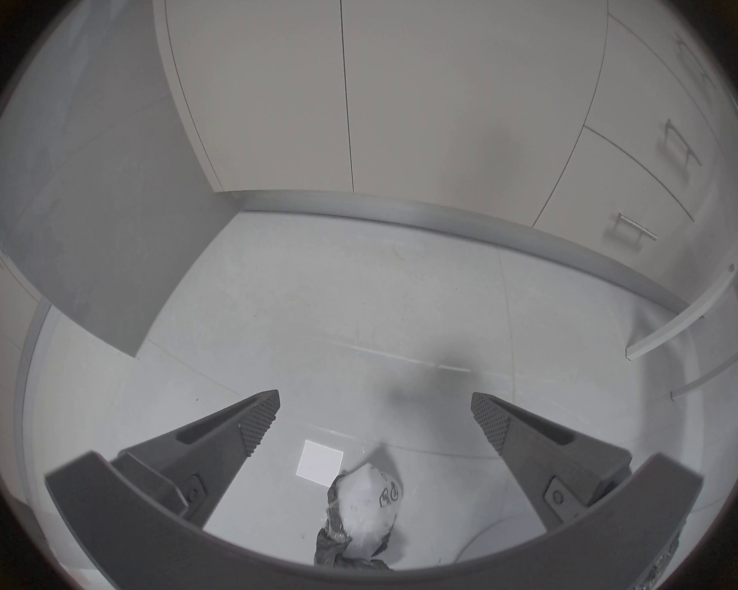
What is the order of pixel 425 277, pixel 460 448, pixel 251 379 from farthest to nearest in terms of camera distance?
pixel 425 277, pixel 251 379, pixel 460 448

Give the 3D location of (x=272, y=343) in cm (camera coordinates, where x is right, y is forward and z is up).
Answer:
(-16.6, 33.3, -8.4)

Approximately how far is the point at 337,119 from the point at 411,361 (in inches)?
16.48

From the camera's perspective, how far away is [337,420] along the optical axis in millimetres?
266

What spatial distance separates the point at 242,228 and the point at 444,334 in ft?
1.92

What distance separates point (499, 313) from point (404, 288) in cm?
19.3

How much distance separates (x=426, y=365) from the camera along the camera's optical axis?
0.31 m

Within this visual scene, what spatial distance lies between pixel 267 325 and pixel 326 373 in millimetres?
145

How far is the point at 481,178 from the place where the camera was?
0.31m

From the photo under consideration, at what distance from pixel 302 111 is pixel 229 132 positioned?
0.606 ft

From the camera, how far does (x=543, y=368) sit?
0.951 feet

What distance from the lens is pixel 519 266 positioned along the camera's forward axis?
0.42 meters

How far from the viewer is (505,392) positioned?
275 millimetres

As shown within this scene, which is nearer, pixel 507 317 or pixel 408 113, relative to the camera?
pixel 408 113

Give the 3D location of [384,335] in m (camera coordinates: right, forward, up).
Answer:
(0.026, 0.340, -0.067)

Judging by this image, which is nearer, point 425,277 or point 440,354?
point 440,354

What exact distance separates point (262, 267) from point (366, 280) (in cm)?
23.8

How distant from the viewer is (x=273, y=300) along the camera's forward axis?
1.256 ft

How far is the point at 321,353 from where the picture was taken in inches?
12.76

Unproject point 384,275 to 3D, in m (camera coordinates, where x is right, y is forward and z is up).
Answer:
(0.030, 0.412, 0.039)

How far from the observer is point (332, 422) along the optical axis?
264 millimetres

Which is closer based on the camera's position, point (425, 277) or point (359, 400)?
point (359, 400)

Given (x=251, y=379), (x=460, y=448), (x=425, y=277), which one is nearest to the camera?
(x=460, y=448)
